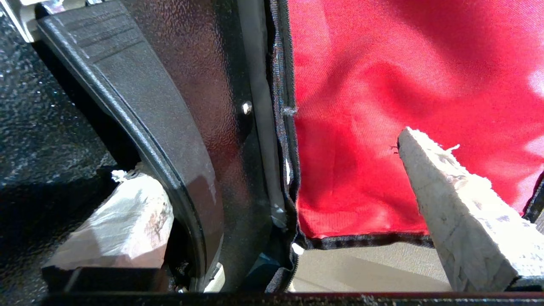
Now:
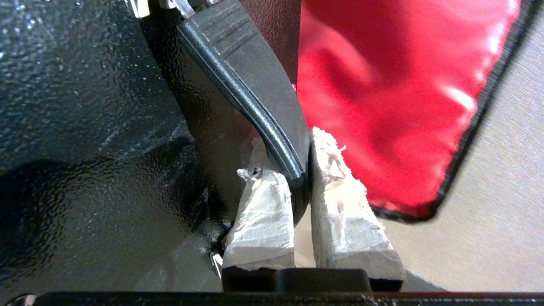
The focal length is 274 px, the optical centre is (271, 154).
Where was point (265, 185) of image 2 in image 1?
moved
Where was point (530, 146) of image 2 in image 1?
out of view
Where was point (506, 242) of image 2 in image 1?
out of view
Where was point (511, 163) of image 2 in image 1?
out of view
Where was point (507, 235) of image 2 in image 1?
out of view
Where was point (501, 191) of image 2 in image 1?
out of view
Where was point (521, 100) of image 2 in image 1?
out of view
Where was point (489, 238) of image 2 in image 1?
out of view
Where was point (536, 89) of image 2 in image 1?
out of view
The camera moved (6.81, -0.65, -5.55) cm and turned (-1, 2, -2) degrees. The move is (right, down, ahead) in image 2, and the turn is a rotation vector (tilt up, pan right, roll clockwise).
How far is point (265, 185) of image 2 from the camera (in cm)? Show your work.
Match in image 1: it moved, so can't triangulate
Depth ≈ 9.0 cm
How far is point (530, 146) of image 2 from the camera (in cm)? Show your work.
Match in image 1: out of view, so can't triangulate
Depth ≈ 20.9 cm
